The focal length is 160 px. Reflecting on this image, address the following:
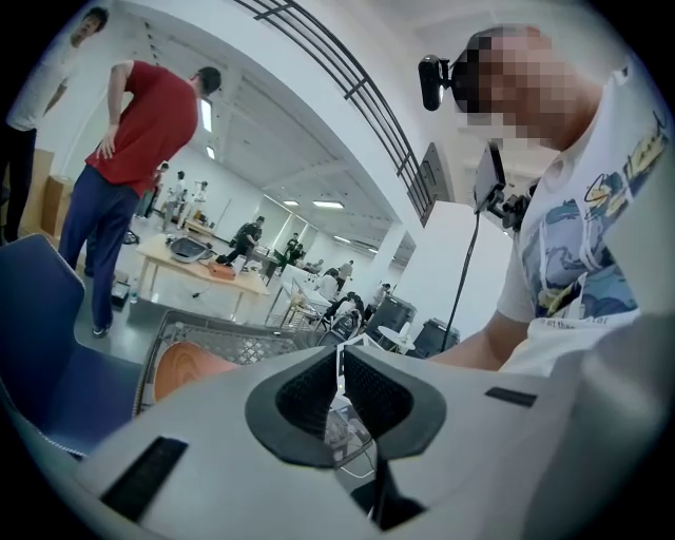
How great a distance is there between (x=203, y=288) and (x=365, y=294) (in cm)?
288.4

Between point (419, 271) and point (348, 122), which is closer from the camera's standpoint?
point (348, 122)

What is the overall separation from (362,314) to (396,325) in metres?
0.75

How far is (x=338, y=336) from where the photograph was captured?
1.95 m

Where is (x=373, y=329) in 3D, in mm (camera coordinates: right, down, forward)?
(627, 1143, 2802)

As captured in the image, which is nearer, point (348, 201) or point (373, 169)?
point (373, 169)

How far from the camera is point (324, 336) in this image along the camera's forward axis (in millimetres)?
1894

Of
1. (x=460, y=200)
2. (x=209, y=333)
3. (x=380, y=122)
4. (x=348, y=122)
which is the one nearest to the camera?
(x=209, y=333)

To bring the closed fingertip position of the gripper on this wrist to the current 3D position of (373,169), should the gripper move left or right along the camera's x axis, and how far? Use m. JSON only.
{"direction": "right", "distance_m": 0.477}

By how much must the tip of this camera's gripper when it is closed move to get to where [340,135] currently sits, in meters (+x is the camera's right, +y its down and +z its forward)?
(-0.006, -1.605, 1.438)

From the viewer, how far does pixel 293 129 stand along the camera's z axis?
199.1 centimetres

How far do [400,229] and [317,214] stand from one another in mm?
2850

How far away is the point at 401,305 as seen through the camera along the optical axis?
2610 millimetres

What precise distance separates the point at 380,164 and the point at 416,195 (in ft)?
5.30

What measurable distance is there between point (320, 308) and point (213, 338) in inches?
75.87

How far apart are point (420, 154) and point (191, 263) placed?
14.523 ft

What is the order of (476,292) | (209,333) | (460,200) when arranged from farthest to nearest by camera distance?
(460,200) → (476,292) → (209,333)

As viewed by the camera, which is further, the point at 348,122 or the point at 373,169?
the point at 373,169

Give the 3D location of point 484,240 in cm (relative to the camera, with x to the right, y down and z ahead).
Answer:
(295.9, -55.3, 257.8)

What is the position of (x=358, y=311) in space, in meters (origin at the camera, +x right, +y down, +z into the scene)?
(0.254, 0.614, 2.175)

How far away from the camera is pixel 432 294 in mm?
2978

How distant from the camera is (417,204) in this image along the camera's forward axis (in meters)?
3.36

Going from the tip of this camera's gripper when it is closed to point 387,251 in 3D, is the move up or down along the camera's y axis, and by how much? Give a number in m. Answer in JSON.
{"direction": "up", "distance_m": 0.370}

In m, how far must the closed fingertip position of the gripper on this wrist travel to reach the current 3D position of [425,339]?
2.79

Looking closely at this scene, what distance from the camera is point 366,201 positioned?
3.42 metres

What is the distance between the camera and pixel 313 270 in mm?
5225

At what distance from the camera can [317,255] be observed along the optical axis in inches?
210.78
